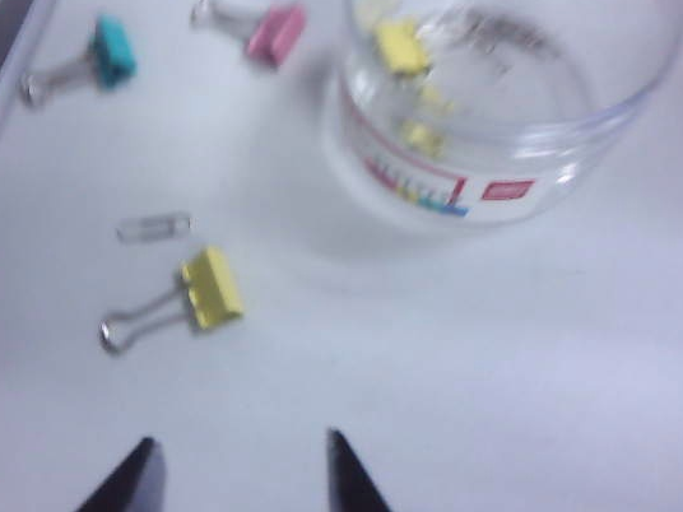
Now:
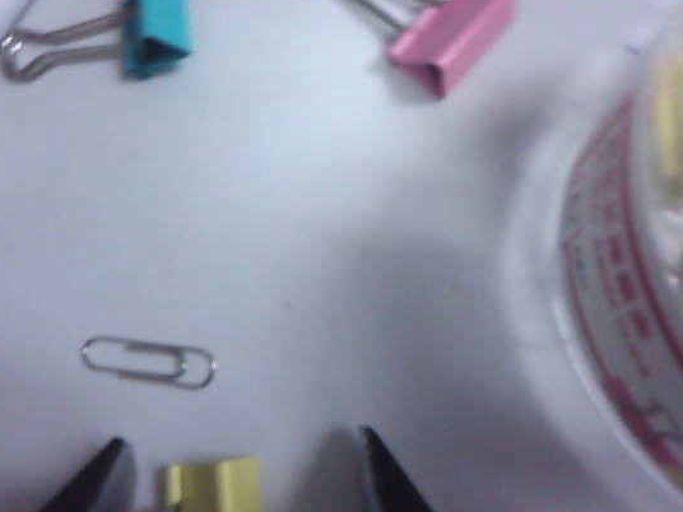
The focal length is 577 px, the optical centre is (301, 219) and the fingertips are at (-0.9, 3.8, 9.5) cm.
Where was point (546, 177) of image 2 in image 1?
[335, 96]
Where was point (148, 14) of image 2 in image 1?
[111, 49]
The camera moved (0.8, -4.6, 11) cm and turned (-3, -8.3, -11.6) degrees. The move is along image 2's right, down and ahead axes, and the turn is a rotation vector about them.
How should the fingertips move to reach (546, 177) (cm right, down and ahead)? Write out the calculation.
In image 1: (335, 96)
Lens distortion: small
Corrected for the turn = (335, 96) rotated by (3, 8.3, 11.6) degrees = (449, 79)
Parallax in y = 79 − 177 = -98 px
Pixels from centre = 79 − 219 = -140 px
Depth = (focal length × move down − pixels from centre × move ahead) ÷ parallax = (577 × (-4.6) − (-140) × 11) ÷ (-98) = (-2654.2 − (-1540)) ÷ (-98) = -1114.2 ÷ (-98) = 11.4 cm
Right of the camera = (x − centre x) × depth ÷ focal length = (546 − 301) × 11.4 ÷ 577 = 4.8 cm
Down from the camera = (y − centre y) × depth ÷ focal length = (177 − 219) × 11.4 ÷ 577 = -0.8 cm
From the fingertips = (right, down, depth) − fingertips = (4.8, -0.8, 11.4) − (-0.9, 3.8, 9.5) = (5.7, -4.6, 1.9) cm
Between the fingers? no
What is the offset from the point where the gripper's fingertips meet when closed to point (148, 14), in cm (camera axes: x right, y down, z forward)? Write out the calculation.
In image 1: (111, 49)
Lens distortion: small
Corrected for the turn = (111, 49) rotated by (3, 8.3, 11.6) degrees = (237, -4)
Parallax in x = 237 − 148 = 89 px
Pixels from centre = 237 − 301 = -64 px
Depth = (focal length × move right − pixels from centre × move ahead) ÷ parallax = (577 × 0.8 − (-64) × 11) ÷ 89 = (461.6 − (-704)) ÷ 89 = 1165.6 ÷ 89 = 13.1 cm
Right of the camera = (x − centre x) × depth ÷ focal length = (148 − 301) × 13.1 ÷ 577 = -3.5 cm
Down from the camera = (y − centre y) × depth ÷ focal length = (14 − 219) × 13.1 ÷ 577 = -4.7 cm
From the fingertips = (right, down, depth) − fingertips = (-3.5, -4.7, 13.1) − (-0.9, 3.8, 9.5) = (-2.6, -8.5, 3.6) cm
Between the fingers? no
